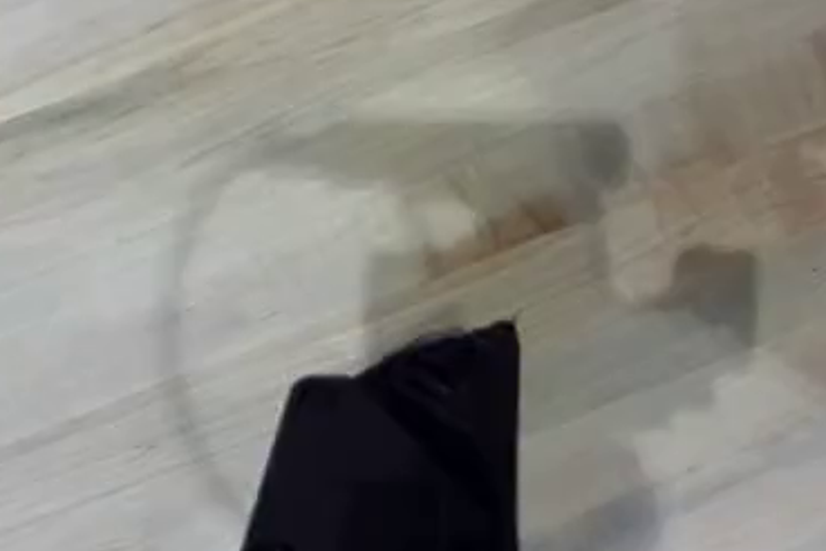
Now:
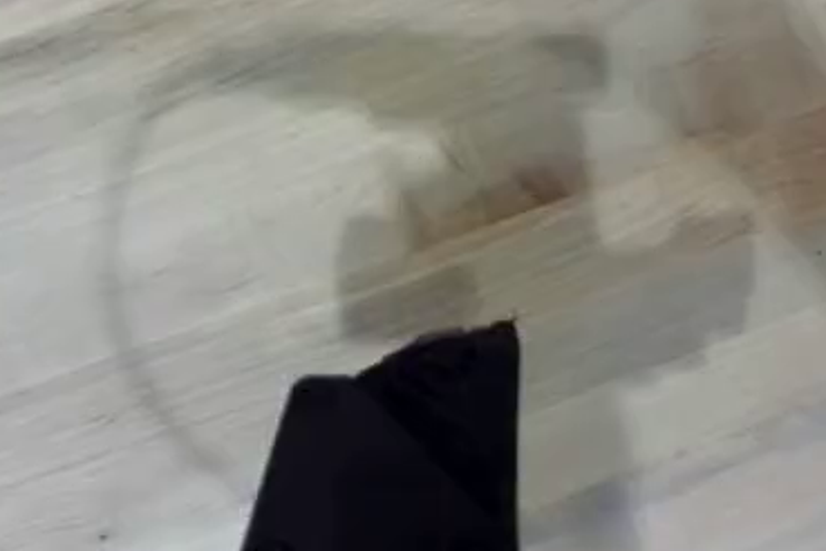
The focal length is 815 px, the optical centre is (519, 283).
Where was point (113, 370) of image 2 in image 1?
[152, 400]
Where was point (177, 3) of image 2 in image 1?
[210, 63]
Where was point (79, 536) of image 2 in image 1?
out of view
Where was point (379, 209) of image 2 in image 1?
[395, 241]
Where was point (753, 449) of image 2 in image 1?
[763, 462]
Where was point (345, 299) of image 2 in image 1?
[366, 327]
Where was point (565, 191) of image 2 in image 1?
[567, 220]
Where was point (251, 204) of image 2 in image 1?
[278, 241]
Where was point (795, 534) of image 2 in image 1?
[811, 547]
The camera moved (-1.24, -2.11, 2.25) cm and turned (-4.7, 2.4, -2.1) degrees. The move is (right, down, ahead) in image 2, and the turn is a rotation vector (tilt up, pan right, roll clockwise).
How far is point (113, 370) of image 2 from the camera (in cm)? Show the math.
Match in image 1: (152, 400)
Lens distortion: small
Corrected for the turn = (152, 400) rotated by (4.7, -2.4, 2.1) degrees = (110, 320)
Shift in y = 320 − 370 = -50 px
Pixels from centre = 320 − 283 = 37 px
Depth = (focal length × move down − pixels from centre × move ahead) ÷ shift = (815 × (-2.11) − 37 × 2.25) ÷ (-50) = (-1719.65 − 83.25) ÷ (-50) = -1802.9 ÷ (-50) = 36.1 cm
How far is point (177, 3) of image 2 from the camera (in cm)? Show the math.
Match in image 1: (210, 63)
Lens distortion: small
Corrected for the turn = (210, 63) rotated by (4.7, -2.4, 2.1) degrees = (171, -27)
Shift in y = -27 − 3 = -30 px
Pixels from centre = -27 − 283 = -310 px
Depth = (focal length × move down − pixels from centre × move ahead) ÷ shift = (815 × (-2.11) − (-310) × 2.25) ÷ (-30) = (-1719.65 − (-697.5)) ÷ (-30) = -1022.15 ÷ (-30) = 34.1 cm
